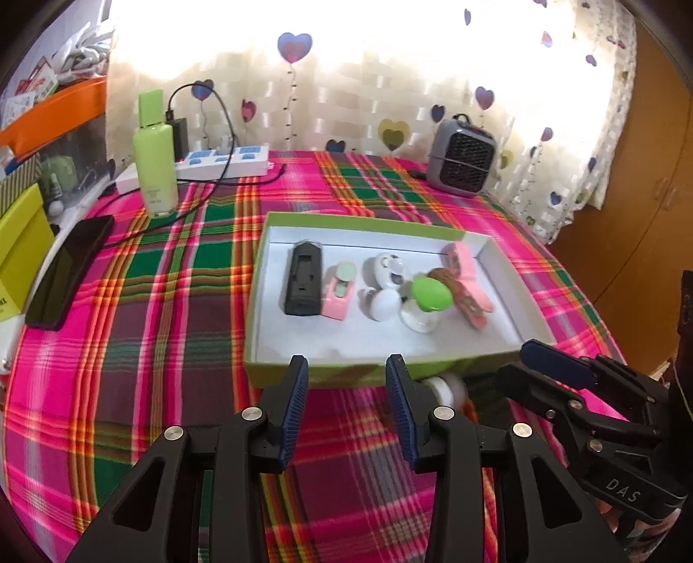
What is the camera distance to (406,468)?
13.4 cm

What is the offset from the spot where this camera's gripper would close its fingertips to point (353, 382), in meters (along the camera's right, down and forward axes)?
(0.005, 0.019, 0.026)

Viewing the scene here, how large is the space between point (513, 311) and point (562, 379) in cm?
12.0

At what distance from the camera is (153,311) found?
0.174 metres

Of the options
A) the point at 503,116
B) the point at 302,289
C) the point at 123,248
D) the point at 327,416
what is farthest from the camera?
the point at 503,116

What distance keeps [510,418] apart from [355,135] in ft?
1.787

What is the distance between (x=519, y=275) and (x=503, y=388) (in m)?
0.240

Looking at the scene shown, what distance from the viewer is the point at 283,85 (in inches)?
14.25

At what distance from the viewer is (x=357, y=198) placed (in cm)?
34.5

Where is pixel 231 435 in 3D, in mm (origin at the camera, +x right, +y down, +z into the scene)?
(-34, 41, 65)

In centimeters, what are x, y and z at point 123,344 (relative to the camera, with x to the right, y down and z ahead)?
(-17.1, 3.8, 14.9)

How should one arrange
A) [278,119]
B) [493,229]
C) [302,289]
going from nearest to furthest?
[302,289], [493,229], [278,119]

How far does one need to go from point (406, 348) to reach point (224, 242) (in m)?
0.194

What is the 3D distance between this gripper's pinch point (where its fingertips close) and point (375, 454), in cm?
6.4

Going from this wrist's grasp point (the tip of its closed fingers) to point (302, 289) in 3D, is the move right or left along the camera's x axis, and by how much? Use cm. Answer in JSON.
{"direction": "left", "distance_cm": 3.1}

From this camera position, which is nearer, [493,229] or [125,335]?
[125,335]

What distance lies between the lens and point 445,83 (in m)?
0.419

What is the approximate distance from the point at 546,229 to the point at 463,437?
40.22 inches

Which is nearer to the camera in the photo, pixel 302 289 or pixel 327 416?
pixel 327 416

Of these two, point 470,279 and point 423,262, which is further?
point 423,262

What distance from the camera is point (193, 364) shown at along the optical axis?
155 millimetres

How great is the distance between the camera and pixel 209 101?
361 millimetres

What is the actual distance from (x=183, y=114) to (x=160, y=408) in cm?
51.1

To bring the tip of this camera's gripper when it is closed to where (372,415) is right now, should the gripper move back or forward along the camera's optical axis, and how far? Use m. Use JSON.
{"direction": "forward", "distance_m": 0.025}

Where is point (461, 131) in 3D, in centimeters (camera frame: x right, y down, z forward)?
(18.5, -26.0, 33.8)

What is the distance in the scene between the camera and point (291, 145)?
46.1 cm

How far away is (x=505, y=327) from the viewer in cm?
22.5
